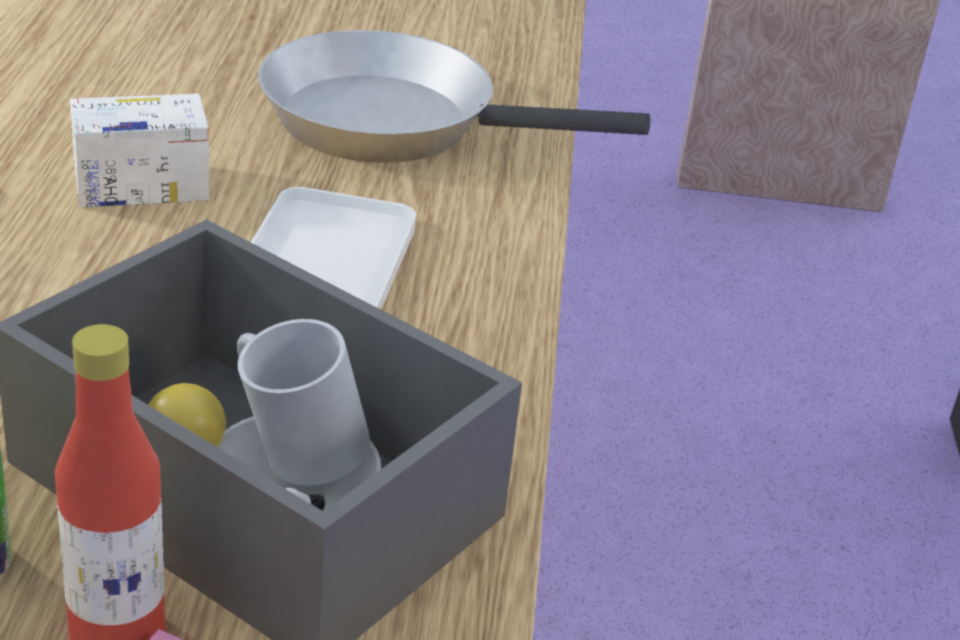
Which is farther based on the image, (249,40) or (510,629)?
(249,40)

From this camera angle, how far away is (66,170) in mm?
1466

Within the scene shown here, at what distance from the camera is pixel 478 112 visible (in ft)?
5.064

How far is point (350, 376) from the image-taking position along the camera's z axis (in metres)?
1.061

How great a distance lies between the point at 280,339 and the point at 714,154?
202.2 centimetres

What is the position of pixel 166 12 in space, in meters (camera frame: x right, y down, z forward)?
(-0.361, -0.354, 1.783)

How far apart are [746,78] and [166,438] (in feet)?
6.925

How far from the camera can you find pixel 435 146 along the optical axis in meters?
1.538

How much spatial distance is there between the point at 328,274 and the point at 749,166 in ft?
5.870

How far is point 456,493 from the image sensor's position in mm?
1036

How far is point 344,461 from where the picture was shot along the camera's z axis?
42.48 inches

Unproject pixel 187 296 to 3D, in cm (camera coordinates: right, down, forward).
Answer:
(-22.4, -1.8, 118.8)

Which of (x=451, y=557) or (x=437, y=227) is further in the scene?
(x=437, y=227)

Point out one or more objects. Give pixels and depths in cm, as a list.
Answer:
- bottle (109, 501): 88.6 cm
- mug (309, 415): 104.1 cm

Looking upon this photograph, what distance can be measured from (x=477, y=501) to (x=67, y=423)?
0.283m

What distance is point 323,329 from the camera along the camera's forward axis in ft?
3.527

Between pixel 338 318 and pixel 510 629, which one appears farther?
pixel 338 318

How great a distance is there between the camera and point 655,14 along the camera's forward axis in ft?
12.312
